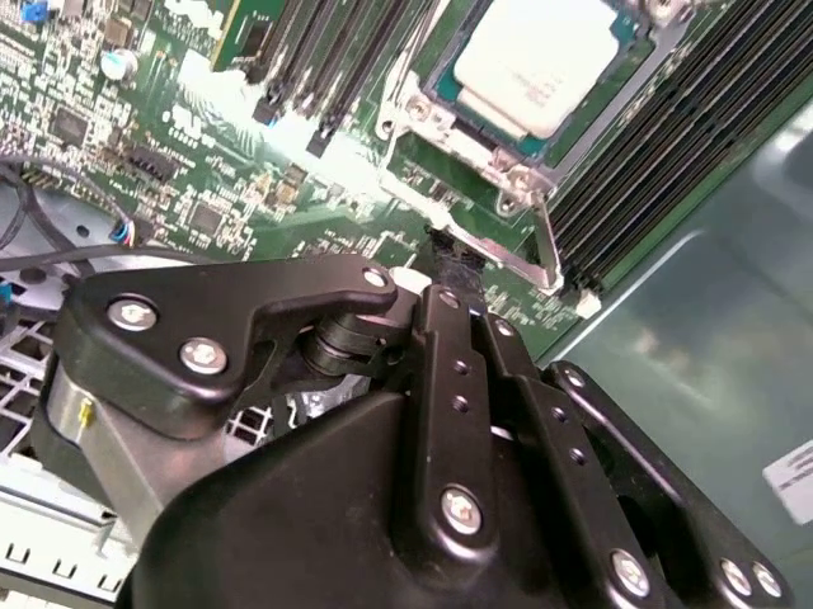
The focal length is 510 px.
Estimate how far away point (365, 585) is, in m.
0.06
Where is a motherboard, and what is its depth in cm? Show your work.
Location: (258, 130)
Opposite edges: (26, 176), (723, 176)
Size in the image = 723 - 26 = 697 px
Real size ~ 27.3 cm
Depth = focal length * real size / size in the image = 510 * 27.3 / 697 = 20.0 cm
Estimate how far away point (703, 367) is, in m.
0.17
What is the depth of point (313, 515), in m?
0.06
